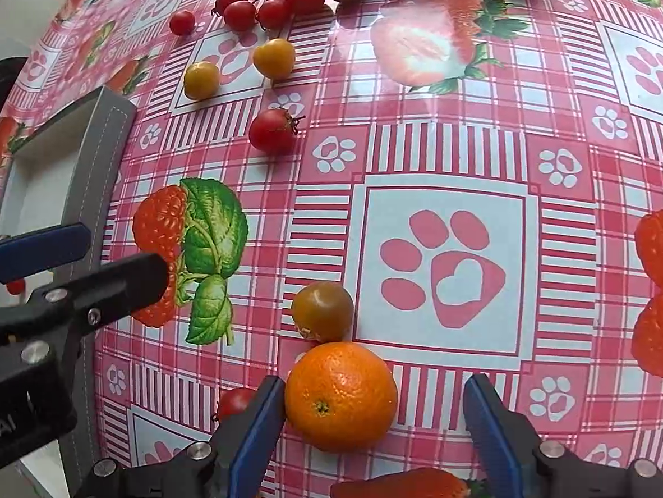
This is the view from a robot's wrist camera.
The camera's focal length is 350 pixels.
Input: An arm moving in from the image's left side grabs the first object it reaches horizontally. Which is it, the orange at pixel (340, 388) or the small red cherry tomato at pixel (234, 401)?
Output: the small red cherry tomato
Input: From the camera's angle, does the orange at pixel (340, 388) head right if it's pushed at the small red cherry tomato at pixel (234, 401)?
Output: no
